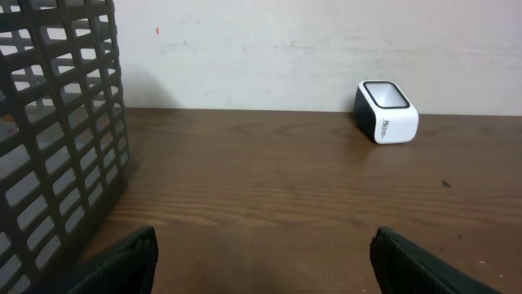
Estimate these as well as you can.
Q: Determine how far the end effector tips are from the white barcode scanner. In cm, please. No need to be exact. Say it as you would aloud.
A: forty-five centimetres
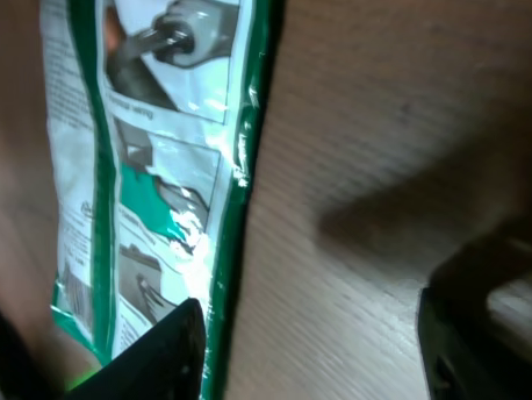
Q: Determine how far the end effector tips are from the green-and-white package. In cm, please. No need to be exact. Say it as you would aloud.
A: nine centimetres
